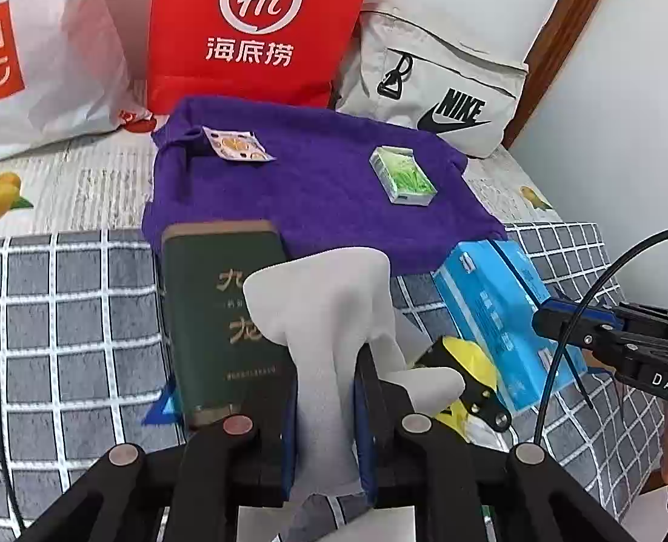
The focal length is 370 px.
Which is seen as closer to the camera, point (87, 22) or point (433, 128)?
point (87, 22)

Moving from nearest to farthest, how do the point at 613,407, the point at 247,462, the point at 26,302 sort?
the point at 247,462 < the point at 26,302 < the point at 613,407

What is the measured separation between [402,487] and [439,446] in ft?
0.039

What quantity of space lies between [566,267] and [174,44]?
0.569 m

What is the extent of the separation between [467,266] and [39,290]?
34.4cm

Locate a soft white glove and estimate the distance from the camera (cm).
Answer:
(324, 316), 11.9 cm

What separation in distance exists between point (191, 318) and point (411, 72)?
1.339 feet

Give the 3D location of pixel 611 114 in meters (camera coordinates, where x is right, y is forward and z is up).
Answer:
(0.547, 0.531, 0.300)

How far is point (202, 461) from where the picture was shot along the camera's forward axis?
0.206 ft

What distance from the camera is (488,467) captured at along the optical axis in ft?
0.221

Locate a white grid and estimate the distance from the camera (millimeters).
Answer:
(26,321), 194 millimeters

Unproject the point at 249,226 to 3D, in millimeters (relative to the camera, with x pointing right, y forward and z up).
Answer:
(-56, 239, 29)

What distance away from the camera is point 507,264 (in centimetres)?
31.4

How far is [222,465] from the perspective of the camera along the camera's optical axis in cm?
6.3

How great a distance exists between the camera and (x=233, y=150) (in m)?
0.338

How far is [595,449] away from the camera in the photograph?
0.272 m

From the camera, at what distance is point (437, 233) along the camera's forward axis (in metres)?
0.395

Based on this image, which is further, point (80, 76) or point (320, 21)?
point (320, 21)

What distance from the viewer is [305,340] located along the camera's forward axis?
11.4 centimetres
